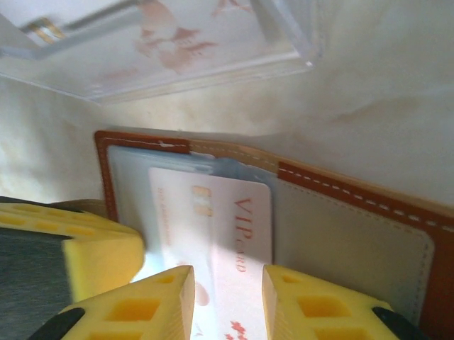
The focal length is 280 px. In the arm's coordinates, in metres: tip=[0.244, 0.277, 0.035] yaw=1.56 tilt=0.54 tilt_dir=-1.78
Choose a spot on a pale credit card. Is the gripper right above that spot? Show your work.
Pale credit card: at (215, 219)
Going straight down, the gripper lands at: (251, 251)
Offset right in the image ≈ -0.017 m
Offset up in the image ≈ 0.009 m
Image right, in the arm's axes = (cos(yaw), sin(yaw)) = (cos(1.56), sin(1.56)) = (0.011, 1.000)
Image up, in the arm's axes = (-sin(yaw), cos(yaw)) = (-1.000, 0.011)
Move = offset right × image right + offset up × image up = -0.017 × (0.011, 1.000) + 0.009 × (-1.000, 0.011) = (-0.009, -0.017) m
Goal = tip + move = (0.244, 0.277) + (-0.009, -0.017) = (0.235, 0.260) m
Length of the move = √((-0.009)² + (-0.017)²) = 0.019 m
Lined up (within 0.02 m)? 0.019 < 0.02, so yes
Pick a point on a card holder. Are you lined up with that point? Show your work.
Card holder: at (380, 242)
Going straight down, the gripper lands at: (251, 251)
Offset right in the image ≈ 0.042 m
Offset up in the image ≈ 0.017 m
Image right, in the arm's axes = (cos(yaw), sin(yaw)) = (cos(1.56), sin(1.56)) = (0.011, 1.000)
Image up, in the arm's axes = (-sin(yaw), cos(yaw)) = (-1.000, 0.011)
Move = offset right × image right + offset up × image up = 0.042 × (0.011, 1.000) + 0.017 × (-1.000, 0.011) = (-0.017, 0.042) m
Goal = tip + move = (0.244, 0.277) + (-0.017, 0.042) = (0.227, 0.319) m
Length of the move = √((-0.017)² + 0.042²) = 0.045 m
Lined up (within 0.02 m)? 0.045 ≥ 0.02, so no
